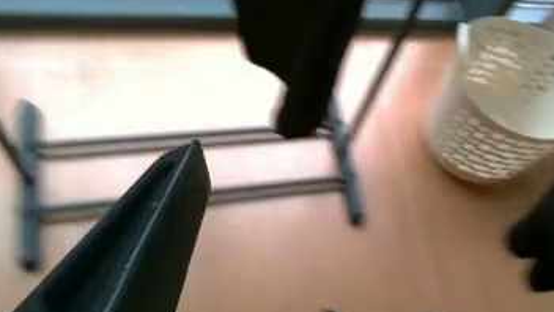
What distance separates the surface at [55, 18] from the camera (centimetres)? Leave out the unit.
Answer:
152
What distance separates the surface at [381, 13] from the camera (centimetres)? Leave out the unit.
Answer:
169
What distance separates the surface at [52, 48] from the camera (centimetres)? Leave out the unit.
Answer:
151
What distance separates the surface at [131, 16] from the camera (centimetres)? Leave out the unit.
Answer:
154
